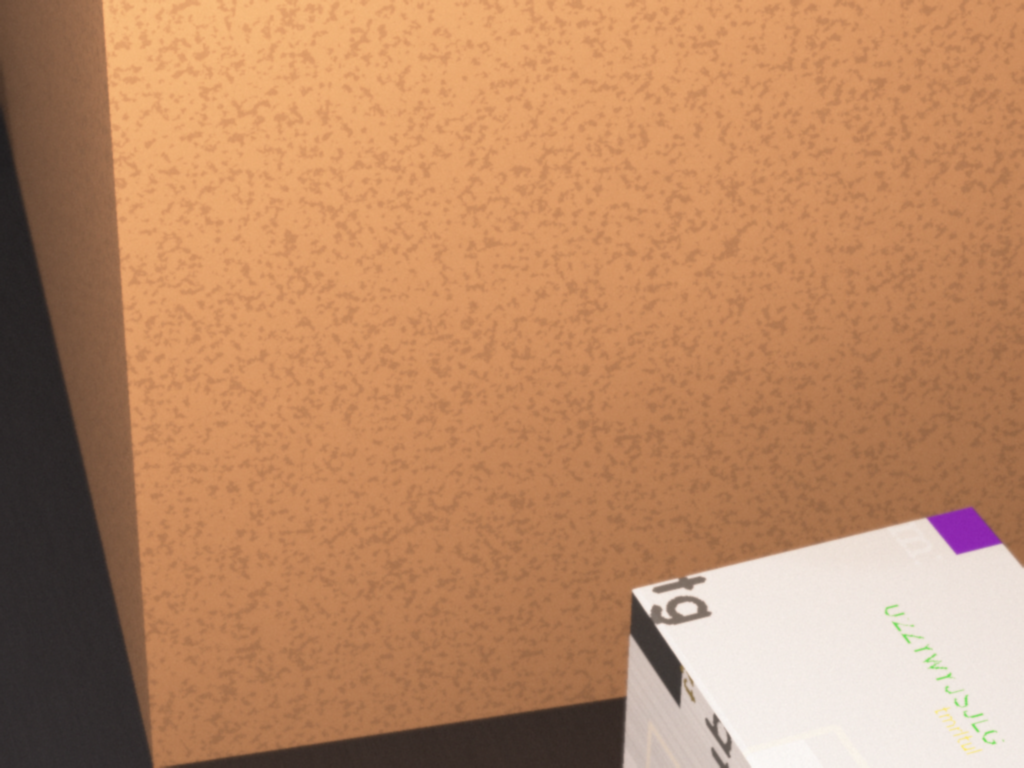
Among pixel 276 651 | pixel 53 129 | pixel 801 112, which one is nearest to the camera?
pixel 801 112

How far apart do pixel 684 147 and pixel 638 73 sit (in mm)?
18

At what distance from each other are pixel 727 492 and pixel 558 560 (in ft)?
0.114

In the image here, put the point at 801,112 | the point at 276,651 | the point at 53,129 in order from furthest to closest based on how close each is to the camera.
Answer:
the point at 53,129
the point at 276,651
the point at 801,112

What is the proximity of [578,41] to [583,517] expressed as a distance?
0.339 feet

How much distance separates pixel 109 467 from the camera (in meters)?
0.627

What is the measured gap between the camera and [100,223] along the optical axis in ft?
1.890

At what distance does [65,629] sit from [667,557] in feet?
0.414

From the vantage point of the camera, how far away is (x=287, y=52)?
532 millimetres

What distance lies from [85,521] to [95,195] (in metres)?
0.118

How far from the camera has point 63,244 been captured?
671 millimetres

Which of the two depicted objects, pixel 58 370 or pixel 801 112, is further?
pixel 58 370

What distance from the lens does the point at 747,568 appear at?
559 millimetres

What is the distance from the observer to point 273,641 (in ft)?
1.981

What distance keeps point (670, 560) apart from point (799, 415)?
0.039 m

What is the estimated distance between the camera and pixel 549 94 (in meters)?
0.549

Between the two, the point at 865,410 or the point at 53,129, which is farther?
the point at 53,129

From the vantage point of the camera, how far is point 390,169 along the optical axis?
21.66 inches

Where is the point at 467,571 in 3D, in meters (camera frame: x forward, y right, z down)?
(0.606, -0.008, 0.036)

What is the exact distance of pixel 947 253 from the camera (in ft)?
1.936

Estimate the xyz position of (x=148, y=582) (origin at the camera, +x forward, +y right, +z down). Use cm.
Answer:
(58.9, -6.7, 3.7)

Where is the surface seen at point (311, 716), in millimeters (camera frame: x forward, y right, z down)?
(617, -39, 64)
